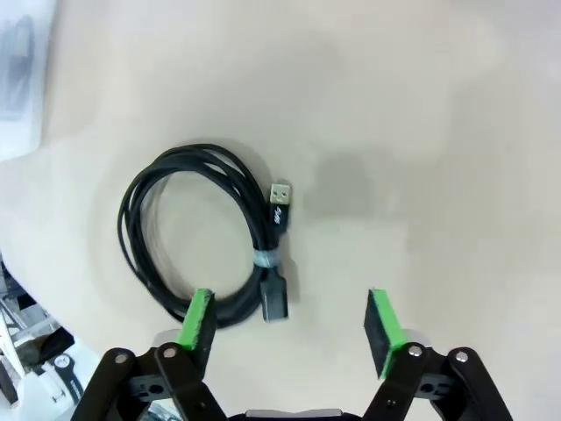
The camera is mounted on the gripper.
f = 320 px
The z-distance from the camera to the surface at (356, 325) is 21.0cm.
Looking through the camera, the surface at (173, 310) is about 26.0cm away.
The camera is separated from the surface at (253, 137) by 20.7cm.
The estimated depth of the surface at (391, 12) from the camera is 15.3cm.
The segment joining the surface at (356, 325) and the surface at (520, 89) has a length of 18.7cm.
